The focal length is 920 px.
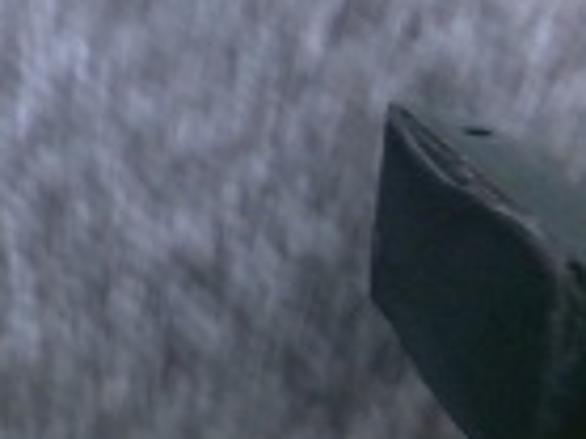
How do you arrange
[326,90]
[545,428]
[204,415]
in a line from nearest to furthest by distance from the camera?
[545,428], [204,415], [326,90]

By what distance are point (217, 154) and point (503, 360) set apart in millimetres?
52

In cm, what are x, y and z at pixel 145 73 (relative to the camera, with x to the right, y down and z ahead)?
(-2.0, -2.0, 12.7)

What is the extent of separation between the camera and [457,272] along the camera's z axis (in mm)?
90

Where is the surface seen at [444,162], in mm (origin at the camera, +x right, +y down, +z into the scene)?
(14, -6, 93)

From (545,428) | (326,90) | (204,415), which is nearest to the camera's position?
(545,428)

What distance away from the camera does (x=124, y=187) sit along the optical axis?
11.8 cm

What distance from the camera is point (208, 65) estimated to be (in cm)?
13.0

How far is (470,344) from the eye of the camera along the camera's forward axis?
3.51 inches

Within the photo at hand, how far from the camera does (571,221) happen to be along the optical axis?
0.081 m

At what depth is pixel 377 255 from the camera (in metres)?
0.104

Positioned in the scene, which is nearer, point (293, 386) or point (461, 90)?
point (293, 386)

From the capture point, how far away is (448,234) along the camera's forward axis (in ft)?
0.297

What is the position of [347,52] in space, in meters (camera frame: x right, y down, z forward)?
(0.008, -0.024, 0.137)

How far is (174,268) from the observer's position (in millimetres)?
116

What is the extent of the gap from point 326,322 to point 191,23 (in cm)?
4.7

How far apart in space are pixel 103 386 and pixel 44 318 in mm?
10

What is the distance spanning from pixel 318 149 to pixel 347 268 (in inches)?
0.68

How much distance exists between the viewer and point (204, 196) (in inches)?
4.78

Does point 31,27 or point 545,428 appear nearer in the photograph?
point 545,428

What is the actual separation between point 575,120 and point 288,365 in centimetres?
6.1

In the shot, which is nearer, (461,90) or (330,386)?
(330,386)

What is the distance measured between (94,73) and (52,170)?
17 mm
